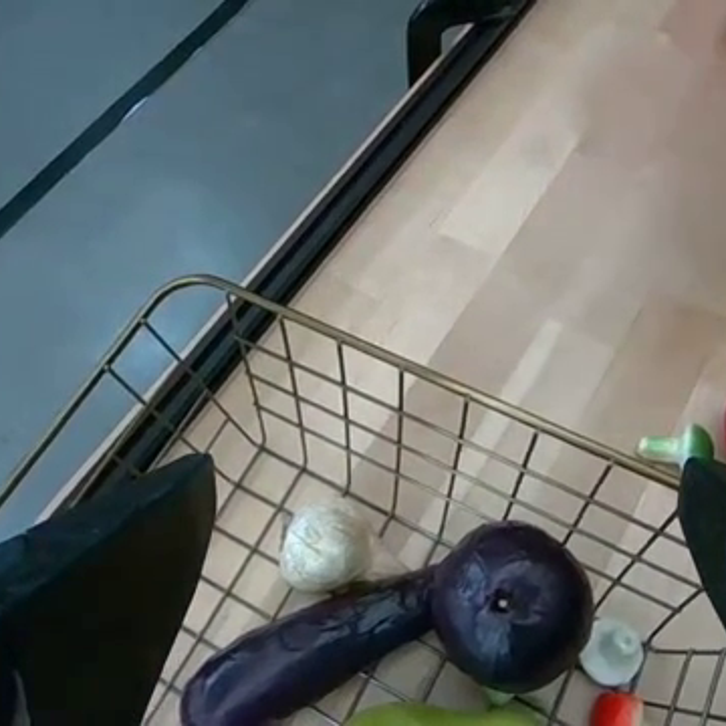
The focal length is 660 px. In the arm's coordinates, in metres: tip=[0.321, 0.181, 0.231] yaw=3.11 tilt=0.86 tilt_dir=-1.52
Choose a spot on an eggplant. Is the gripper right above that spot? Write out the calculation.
Eggplant: at (513, 603)
Going straight down, the gripper lands at: (463, 630)
Gap right in the image ≈ 0.021 m
Gap up in the image ≈ 0.009 m
Image right, in the arm's axes = (cos(yaw), sin(yaw)) = (cos(3.11), sin(3.11)) = (-1.000, 0.032)
Image up, in the arm's axes = (-sin(yaw), cos(yaw)) = (-0.032, -1.000)
Move = gap right · image right + gap up · image up = 0.021 · (-1.000, 0.032) + 0.009 · (-0.032, -1.000) = (-0.021, -0.008) m
New position = tip + move = (0.321, 0.181) + (-0.021, -0.008) = (0.300, 0.173) m
Length of the move = √((-0.021)² + (-0.008)²) = 0.022 m
Lined up (within 0.02 m)? 0.022 ≥ 0.02, so no
